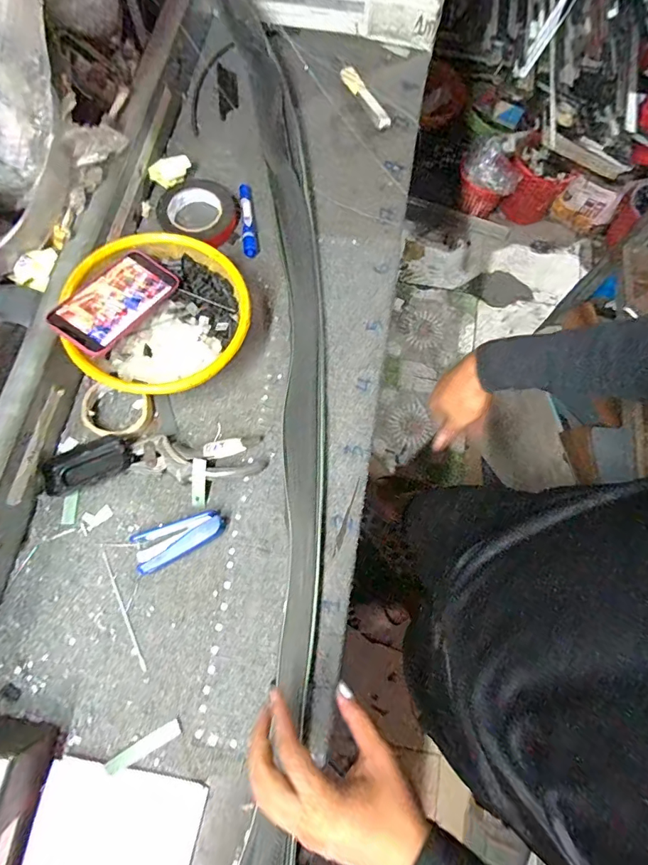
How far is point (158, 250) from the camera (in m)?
0.54
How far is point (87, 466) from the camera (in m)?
0.55
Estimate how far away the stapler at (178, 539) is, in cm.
54.3
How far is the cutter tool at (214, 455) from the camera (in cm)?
56.4
